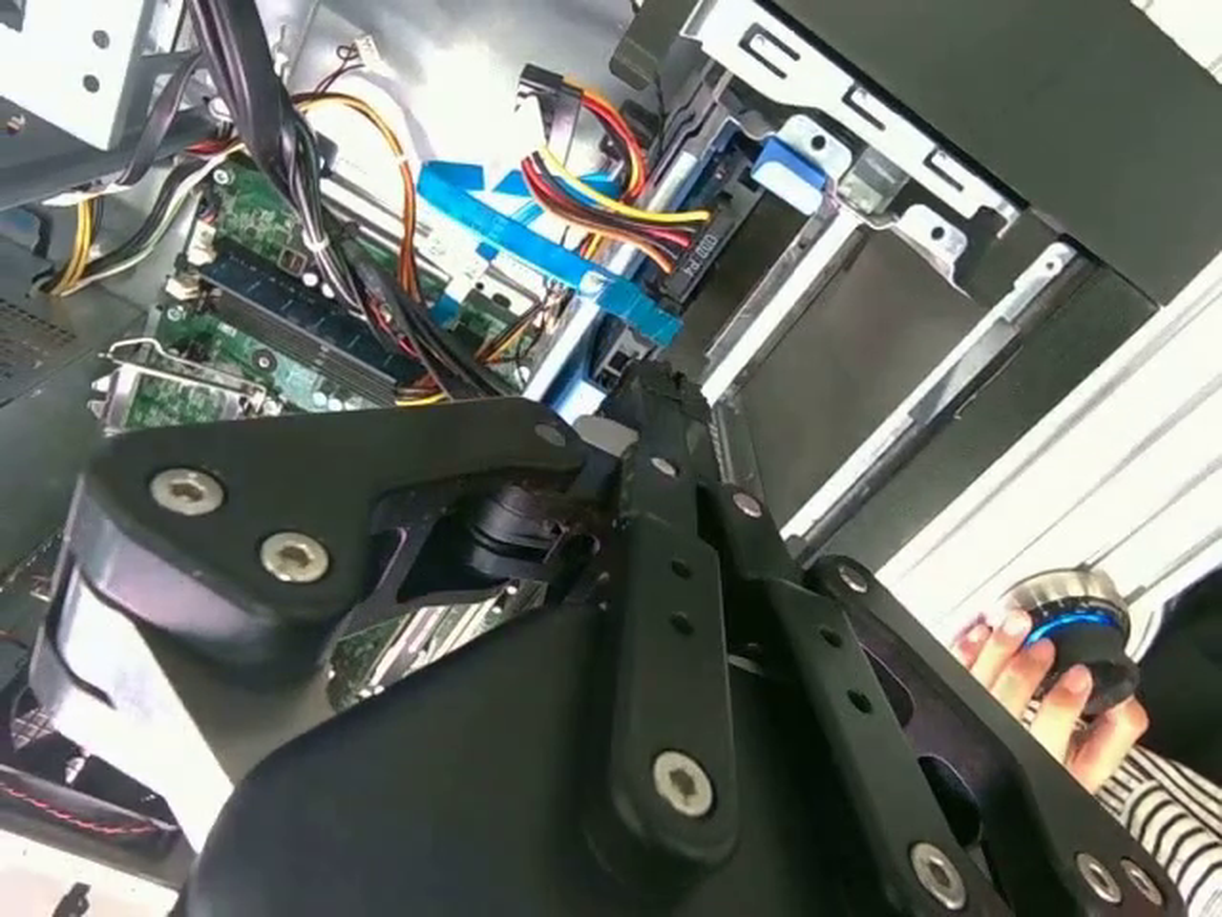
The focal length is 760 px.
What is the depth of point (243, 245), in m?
0.332
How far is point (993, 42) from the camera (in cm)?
14.3
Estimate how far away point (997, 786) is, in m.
0.091
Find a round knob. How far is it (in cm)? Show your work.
Position in the image: (1075, 633)
Edge pixels: (1050, 569), (1109, 706)
Apparent size = sqrt((1109 - 1050)**2 + (706 - 569)**2) = 149 px
Actual size ~ 7.6 cm
Distance = focal length * actual size / apparent size = 760 * 7.6 / 149 = 38.8 cm
